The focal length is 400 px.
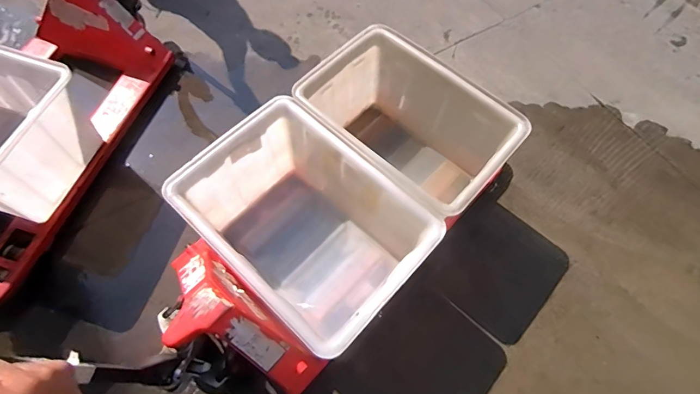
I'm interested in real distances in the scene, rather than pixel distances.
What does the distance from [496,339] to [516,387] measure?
175 millimetres

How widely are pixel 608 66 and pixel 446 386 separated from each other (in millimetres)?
1854

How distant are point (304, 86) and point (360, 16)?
1.079m

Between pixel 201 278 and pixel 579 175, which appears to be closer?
pixel 201 278

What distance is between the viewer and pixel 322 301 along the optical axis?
1478 millimetres

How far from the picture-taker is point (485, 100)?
145.2cm

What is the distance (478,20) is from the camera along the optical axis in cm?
229.0

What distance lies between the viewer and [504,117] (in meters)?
1.411

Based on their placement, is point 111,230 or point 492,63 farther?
point 492,63

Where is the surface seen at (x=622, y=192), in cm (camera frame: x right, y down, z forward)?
(120.8, -2.1, 179.2)

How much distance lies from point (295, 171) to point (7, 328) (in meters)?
1.154

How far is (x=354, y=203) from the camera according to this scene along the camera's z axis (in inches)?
58.08

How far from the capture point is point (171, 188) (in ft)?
4.052

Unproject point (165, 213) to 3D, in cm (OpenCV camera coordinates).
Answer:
(-82.0, 7.1, 179.3)

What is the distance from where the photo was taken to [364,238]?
1597 millimetres

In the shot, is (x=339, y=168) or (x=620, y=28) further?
(x=620, y=28)

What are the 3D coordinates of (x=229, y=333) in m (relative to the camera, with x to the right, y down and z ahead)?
(-0.349, 0.396, 1.169)

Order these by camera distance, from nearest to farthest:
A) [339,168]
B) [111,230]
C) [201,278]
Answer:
[201,278] → [339,168] → [111,230]

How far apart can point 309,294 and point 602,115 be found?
1.696 meters

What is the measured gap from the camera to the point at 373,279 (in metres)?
1.509

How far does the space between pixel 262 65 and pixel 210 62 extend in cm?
26.6

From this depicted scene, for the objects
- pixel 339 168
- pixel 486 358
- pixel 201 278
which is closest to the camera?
pixel 201 278

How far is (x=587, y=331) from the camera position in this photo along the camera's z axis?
156.7 centimetres
